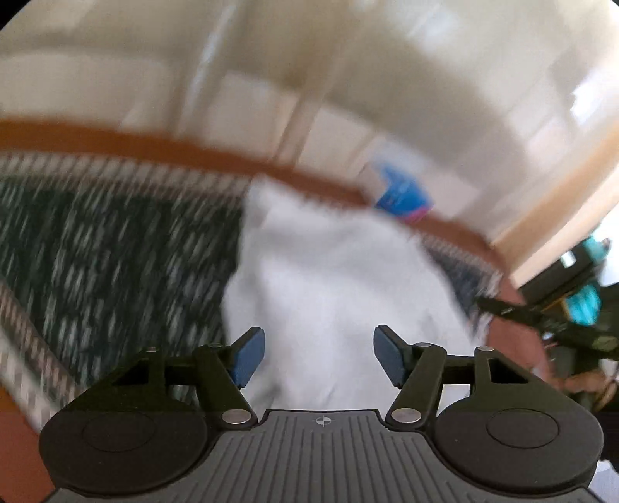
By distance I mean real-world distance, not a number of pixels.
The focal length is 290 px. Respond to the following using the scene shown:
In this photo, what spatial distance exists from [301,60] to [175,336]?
366 mm

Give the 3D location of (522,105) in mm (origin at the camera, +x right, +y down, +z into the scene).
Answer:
(419, -325, 422)

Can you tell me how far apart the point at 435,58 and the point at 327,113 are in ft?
0.668

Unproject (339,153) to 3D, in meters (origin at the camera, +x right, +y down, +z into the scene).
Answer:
(0.033, -0.191, 0.484)

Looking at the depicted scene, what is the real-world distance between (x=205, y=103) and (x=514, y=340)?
749 mm

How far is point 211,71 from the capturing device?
0.299 meters

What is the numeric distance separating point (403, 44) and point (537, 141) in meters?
0.447

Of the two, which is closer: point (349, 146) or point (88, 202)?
point (88, 202)

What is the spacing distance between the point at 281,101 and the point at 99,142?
27.3 cm

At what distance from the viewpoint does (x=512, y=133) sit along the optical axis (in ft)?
1.596

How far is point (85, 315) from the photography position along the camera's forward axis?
0.182 metres

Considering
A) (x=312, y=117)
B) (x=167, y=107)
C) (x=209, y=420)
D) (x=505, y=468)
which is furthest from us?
(x=312, y=117)

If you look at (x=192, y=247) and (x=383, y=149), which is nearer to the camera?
(x=192, y=247)

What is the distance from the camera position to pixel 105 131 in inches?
11.94

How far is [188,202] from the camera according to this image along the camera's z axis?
1.028ft

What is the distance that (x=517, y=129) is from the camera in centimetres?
47.8

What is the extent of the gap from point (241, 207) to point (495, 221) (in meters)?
0.756

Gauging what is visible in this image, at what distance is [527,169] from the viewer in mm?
587

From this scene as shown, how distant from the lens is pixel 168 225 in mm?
281

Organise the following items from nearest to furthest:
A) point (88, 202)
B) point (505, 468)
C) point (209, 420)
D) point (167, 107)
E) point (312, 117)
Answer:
point (505, 468) → point (209, 420) → point (88, 202) → point (167, 107) → point (312, 117)

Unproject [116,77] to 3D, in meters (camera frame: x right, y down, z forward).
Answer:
(-0.271, -0.245, 0.249)

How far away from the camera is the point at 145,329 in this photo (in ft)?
0.686

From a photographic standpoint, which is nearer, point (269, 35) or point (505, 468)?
point (505, 468)
